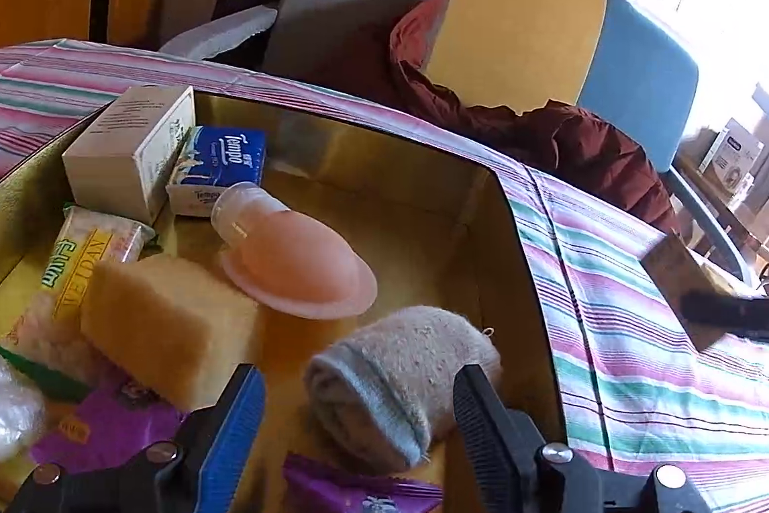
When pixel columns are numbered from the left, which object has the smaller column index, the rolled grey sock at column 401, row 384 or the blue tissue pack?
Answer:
The blue tissue pack.
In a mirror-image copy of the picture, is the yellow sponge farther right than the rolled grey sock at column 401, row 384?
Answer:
Yes.
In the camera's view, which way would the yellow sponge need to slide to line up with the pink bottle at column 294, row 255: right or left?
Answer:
Right.
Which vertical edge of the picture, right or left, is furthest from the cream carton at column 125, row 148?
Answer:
Right.
